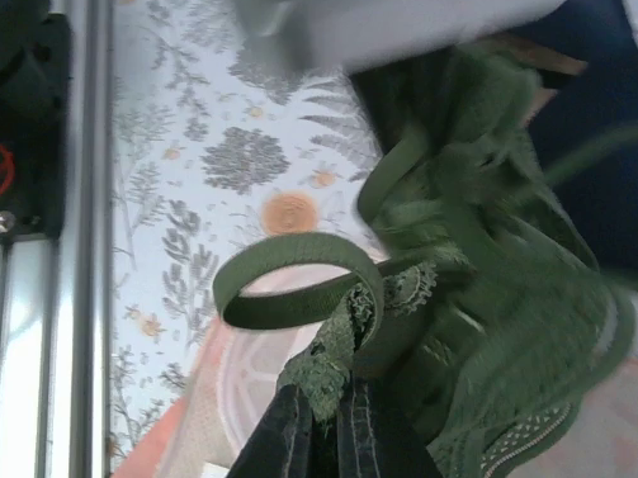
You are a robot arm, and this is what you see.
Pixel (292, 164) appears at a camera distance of 0.408 m.
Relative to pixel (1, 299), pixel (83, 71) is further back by 0.078 m.
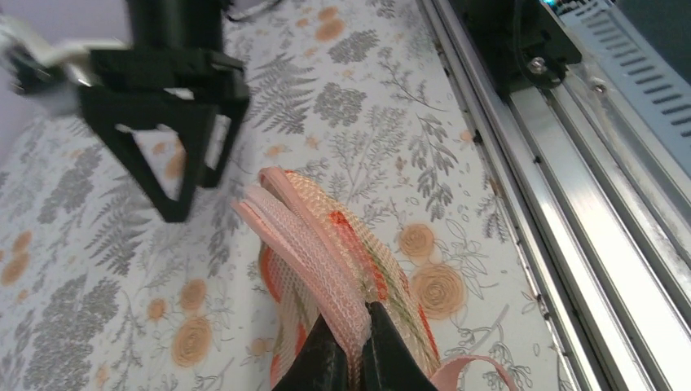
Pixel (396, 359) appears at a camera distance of 0.062 m.
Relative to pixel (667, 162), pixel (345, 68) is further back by 0.173 m.
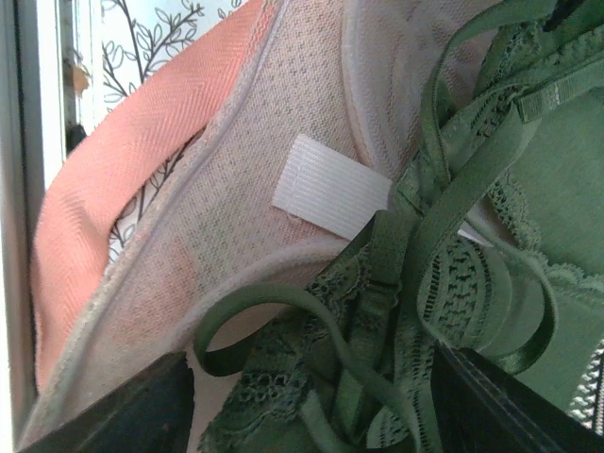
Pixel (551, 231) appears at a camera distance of 0.142 m.
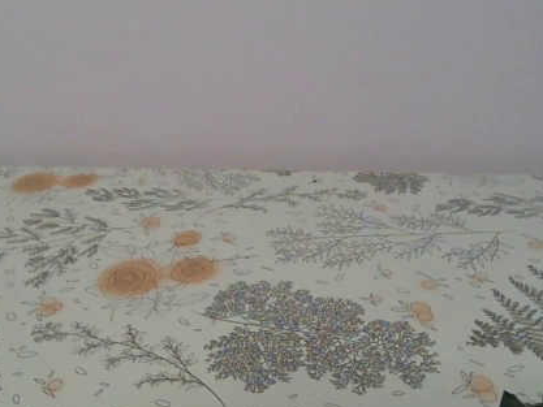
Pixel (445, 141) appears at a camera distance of 0.473 m.
